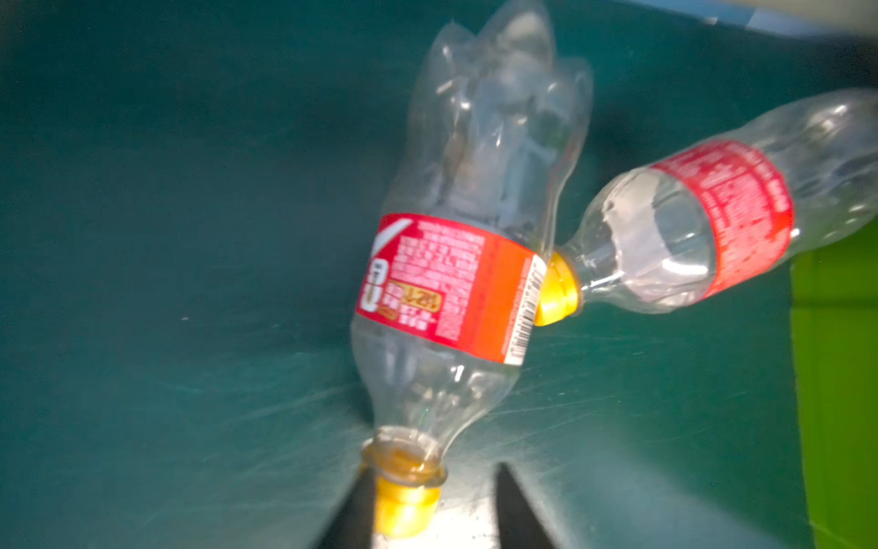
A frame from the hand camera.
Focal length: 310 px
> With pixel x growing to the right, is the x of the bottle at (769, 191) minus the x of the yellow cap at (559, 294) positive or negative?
positive
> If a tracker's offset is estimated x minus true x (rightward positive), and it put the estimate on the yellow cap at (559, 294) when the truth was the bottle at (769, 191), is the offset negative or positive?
negative
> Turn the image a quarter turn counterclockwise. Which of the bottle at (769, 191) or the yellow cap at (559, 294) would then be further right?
the yellow cap
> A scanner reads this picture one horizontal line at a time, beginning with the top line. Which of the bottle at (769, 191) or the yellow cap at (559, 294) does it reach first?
the bottle
